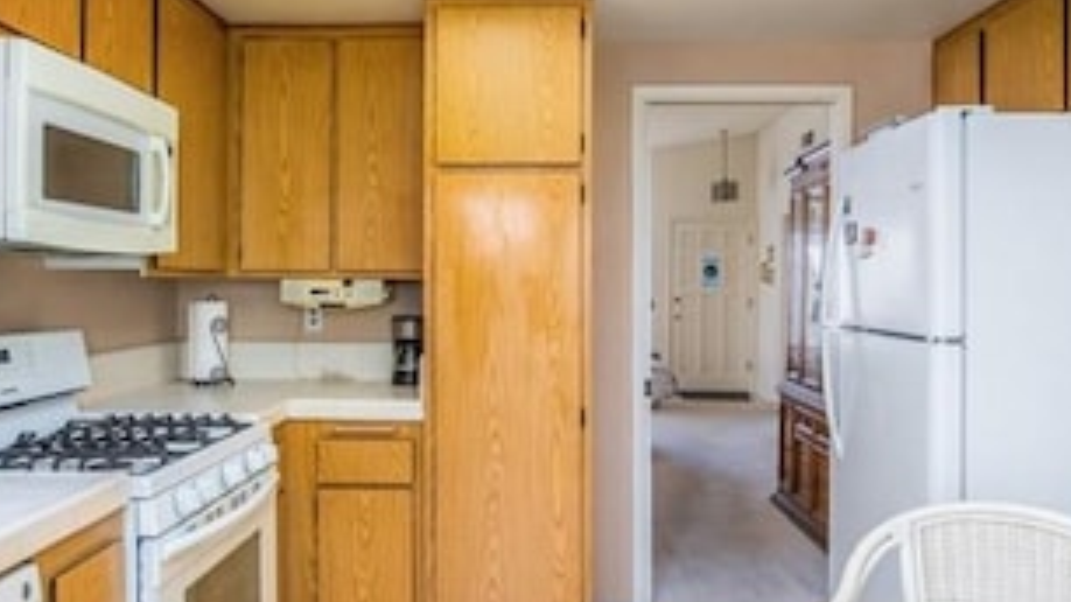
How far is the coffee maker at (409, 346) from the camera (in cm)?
337.1
